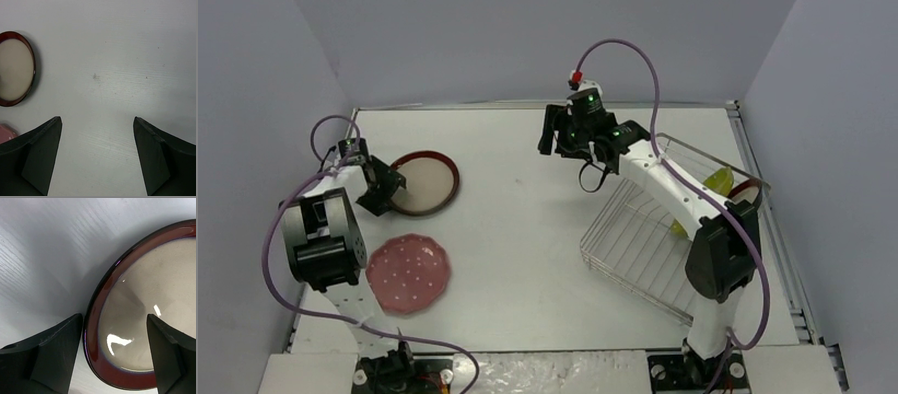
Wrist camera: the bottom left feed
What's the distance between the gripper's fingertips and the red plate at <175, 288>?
7.1 centimetres.
